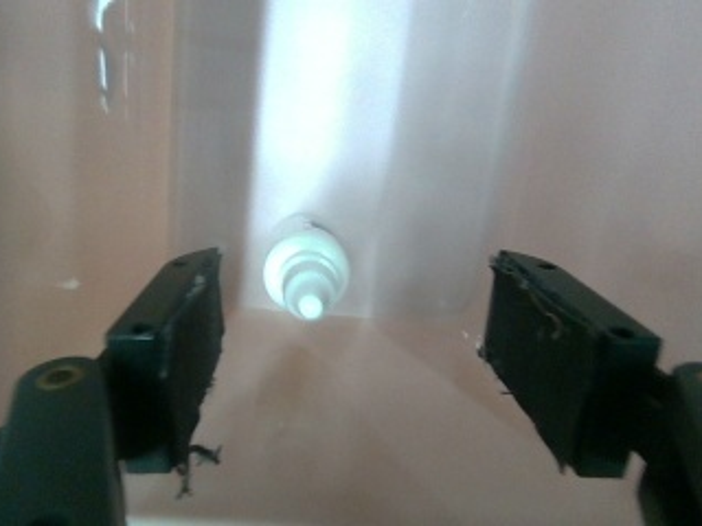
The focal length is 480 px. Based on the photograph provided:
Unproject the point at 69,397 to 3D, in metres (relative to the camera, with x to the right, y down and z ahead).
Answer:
(-0.038, 0.018, 0.060)

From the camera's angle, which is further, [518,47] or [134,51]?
[518,47]

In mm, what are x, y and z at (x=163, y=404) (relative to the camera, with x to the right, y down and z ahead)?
(-29, 22, 71)

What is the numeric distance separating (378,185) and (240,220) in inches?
2.46

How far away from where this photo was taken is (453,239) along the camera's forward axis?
0.220m

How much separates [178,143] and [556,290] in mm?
163

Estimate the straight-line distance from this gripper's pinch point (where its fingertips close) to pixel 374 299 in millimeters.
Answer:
112

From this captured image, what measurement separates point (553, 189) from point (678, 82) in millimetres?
64

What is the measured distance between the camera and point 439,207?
215 mm

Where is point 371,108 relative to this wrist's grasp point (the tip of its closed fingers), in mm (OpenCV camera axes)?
(10, -73, 88)

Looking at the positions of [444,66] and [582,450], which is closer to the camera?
[582,450]

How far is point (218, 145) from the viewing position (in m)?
0.197

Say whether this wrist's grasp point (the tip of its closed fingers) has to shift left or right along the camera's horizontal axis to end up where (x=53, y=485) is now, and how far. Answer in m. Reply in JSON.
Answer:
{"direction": "left", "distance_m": 0.030}

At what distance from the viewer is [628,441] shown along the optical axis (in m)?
0.078

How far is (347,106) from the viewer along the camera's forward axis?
7.85 inches

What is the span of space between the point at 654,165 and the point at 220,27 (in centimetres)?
19.3

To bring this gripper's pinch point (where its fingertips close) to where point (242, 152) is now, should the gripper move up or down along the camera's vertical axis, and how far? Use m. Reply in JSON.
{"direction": "up", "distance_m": 0.056}

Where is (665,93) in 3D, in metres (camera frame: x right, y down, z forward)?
(0.130, -0.071, 0.210)

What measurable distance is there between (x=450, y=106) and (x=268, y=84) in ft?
0.251

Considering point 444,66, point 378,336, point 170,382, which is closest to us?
point 170,382

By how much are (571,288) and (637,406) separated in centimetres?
2.2

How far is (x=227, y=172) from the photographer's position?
0.658ft

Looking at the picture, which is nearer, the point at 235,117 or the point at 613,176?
the point at 235,117

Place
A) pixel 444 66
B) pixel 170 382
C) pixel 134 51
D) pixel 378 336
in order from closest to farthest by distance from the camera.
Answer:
pixel 170 382 < pixel 134 51 < pixel 444 66 < pixel 378 336

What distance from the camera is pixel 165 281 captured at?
86mm

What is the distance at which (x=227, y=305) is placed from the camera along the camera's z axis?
217 millimetres

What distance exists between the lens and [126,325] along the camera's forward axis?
71mm
